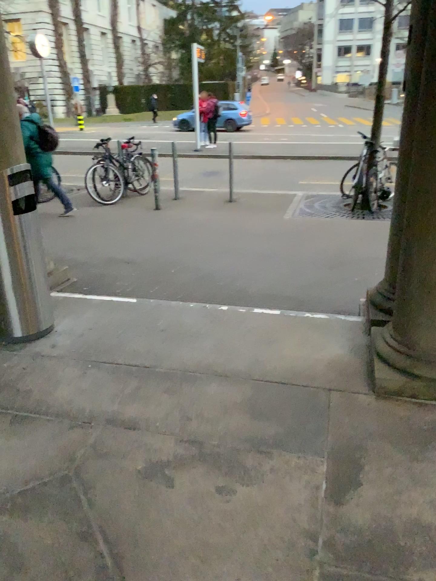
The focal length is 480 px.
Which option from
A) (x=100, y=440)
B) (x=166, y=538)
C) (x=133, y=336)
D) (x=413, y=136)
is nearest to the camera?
(x=166, y=538)

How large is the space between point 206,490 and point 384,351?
1.16m

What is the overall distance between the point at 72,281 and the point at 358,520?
10.9ft

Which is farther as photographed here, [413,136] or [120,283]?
[120,283]

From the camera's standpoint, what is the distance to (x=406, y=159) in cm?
262

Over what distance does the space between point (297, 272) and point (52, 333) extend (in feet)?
7.93

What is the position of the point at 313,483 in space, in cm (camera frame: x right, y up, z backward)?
(37, -76, -183)

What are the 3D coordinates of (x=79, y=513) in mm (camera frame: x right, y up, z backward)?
(-491, -817, -1719)

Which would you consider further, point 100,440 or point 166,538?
point 100,440

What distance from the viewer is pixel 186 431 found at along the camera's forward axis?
2.15 metres

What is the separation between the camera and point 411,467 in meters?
1.91

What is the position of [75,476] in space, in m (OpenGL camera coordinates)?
(-0.56, -0.75, -1.89)

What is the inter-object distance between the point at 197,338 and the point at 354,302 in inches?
59.8

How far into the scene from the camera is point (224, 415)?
88.7 inches

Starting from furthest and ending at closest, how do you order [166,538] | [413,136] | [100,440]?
[413,136], [100,440], [166,538]

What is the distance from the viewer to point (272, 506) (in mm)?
1735

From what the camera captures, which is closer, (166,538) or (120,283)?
(166,538)

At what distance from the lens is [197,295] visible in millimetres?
4098

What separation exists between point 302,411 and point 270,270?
253 cm

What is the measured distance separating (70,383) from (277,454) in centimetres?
117

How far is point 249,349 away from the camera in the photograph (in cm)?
286

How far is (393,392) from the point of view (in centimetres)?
234

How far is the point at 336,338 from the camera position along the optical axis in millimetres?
2963
